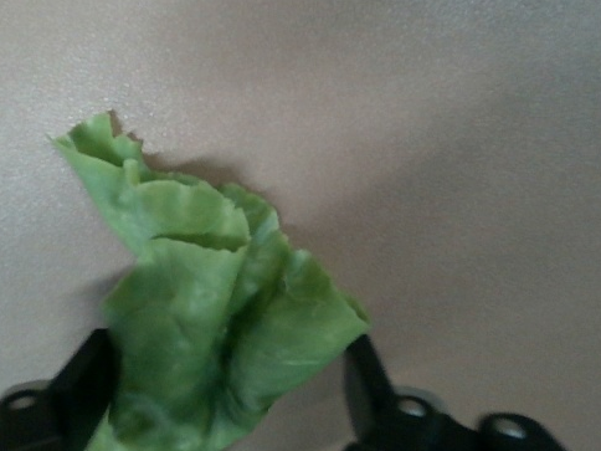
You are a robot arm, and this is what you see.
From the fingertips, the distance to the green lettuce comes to 4 cm.
